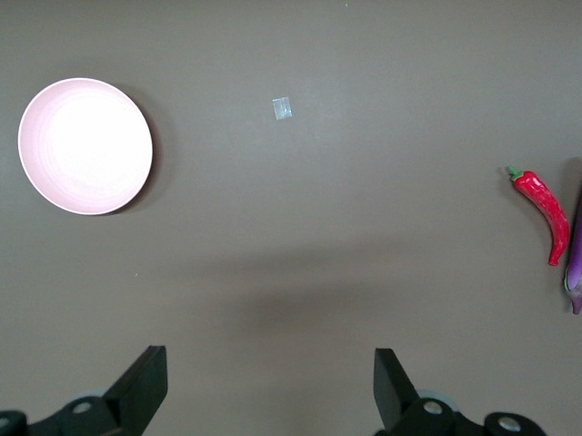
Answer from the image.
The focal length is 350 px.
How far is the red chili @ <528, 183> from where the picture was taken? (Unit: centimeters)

About 51.4 cm

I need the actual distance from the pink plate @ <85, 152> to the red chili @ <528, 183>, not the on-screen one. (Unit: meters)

About 0.666 m

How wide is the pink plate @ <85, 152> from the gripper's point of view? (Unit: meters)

About 0.200 m

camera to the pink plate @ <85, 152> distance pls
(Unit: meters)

About 0.534 m

